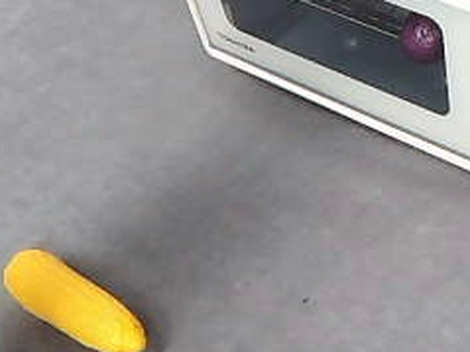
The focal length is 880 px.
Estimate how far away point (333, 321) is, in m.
0.64
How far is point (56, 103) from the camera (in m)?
0.81
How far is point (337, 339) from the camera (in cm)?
63.4
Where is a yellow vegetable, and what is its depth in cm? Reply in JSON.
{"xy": [42, 282], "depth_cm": 65.2}
